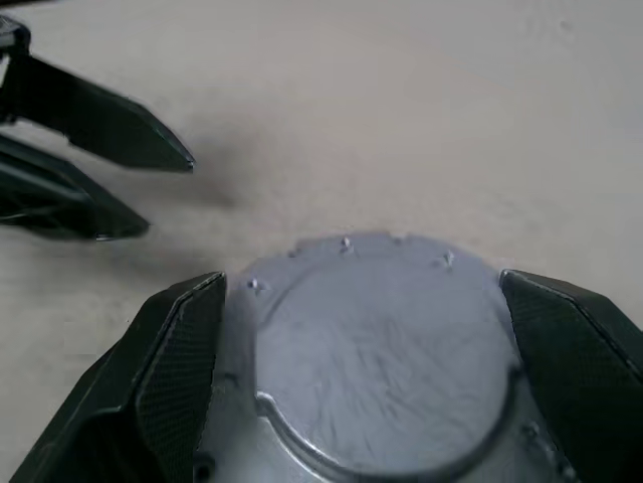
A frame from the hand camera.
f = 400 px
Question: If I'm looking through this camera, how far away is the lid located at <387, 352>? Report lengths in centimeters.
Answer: 8.6

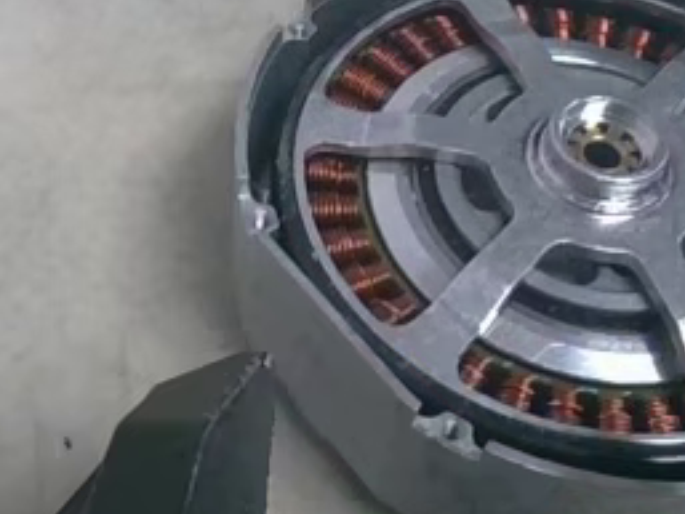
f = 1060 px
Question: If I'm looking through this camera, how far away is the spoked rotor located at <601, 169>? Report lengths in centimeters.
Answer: 11.9

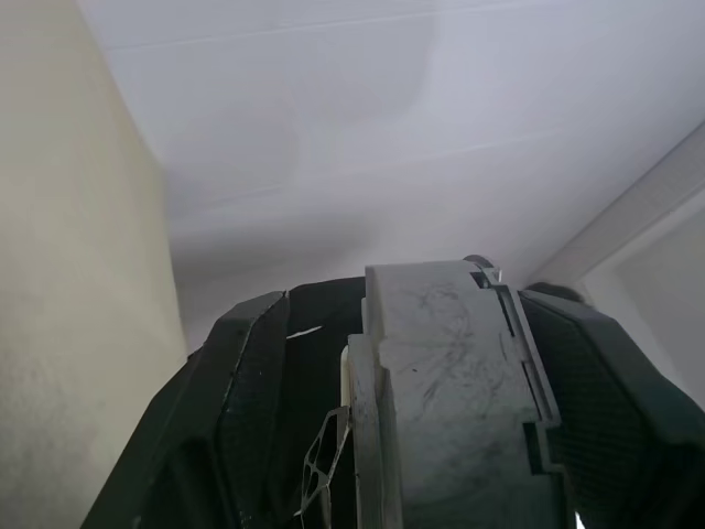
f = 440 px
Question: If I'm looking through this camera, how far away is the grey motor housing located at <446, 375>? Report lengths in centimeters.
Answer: 8.0

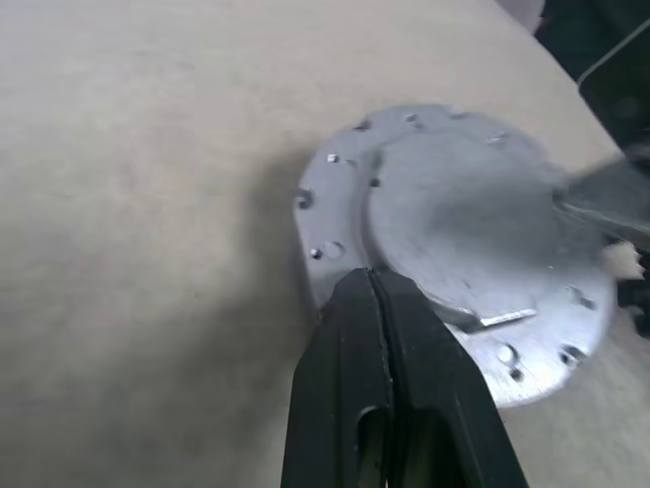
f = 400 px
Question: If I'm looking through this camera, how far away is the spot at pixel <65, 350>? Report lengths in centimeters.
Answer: 10.0

